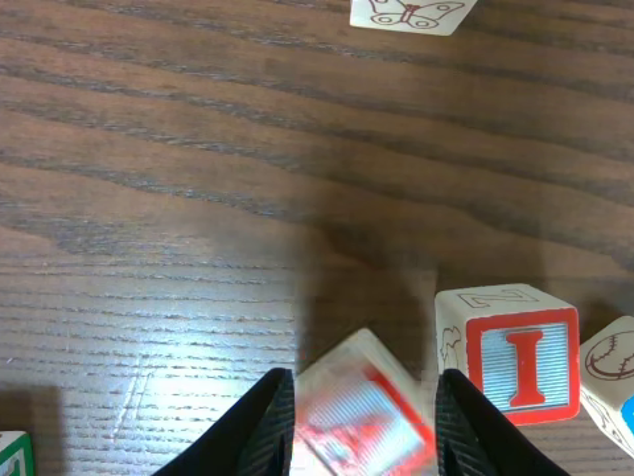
How far is the red-printed block at x=361, y=423 from where the picture was taken?

11.1 cm

please estimate depth for the spot at pixel x=71, y=311

13.5 cm

how far away is the spot at pixel x=576, y=185 from the camera in this shot

12.7 cm

depth from camera for the spot at pixel x=525, y=229

12.9 cm

Which has the larger distance to the camera, the spot at pixel x=593, y=79 or the spot at pixel x=493, y=451?

The spot at pixel x=593, y=79

